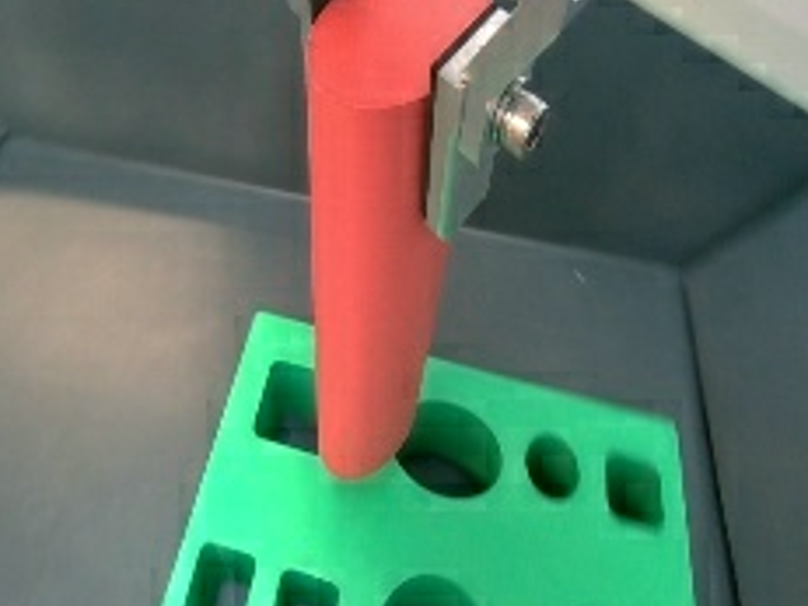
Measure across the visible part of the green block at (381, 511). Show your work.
Physical size ≈ 23.6 cm
Opposite edges: (194, 511), (683, 511)
Size in the image = 683 − 194 = 489 px
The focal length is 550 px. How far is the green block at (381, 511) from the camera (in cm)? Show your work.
Distance = focal length × physical size ÷ size in the image = 550 × 23.6 ÷ 489 = 26.5 cm
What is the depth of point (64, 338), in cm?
35.9
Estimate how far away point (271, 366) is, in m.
0.297
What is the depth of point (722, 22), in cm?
6.5
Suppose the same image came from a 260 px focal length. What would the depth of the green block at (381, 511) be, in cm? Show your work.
Distance = focal length × physical size ÷ size in the image = 260 × 23.6 ÷ 489 = 12.5 cm
